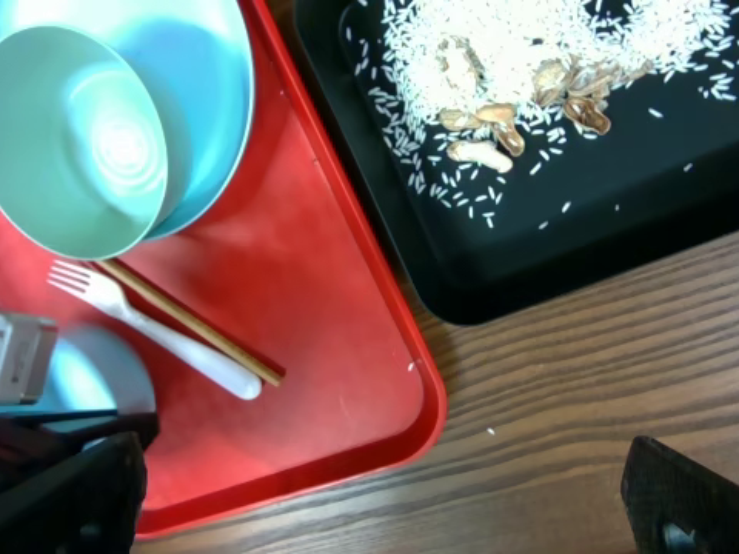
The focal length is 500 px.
Is it the case that the point at (231, 50) is closer to the camera than the point at (293, 340)?
Yep
Along the viewing direction, how far away is the point at (696, 182)? [mm]
244
Could you estimate how far the point at (79, 290) is from the camera? [mm]
342
From where the camera stands, is the point at (236, 488) or the point at (393, 293) closer?
point at (393, 293)
Find the depth of the point at (254, 136). [mm]
290
Please estimate how far the point at (254, 136) lies from the point at (393, 293). [mm]
121
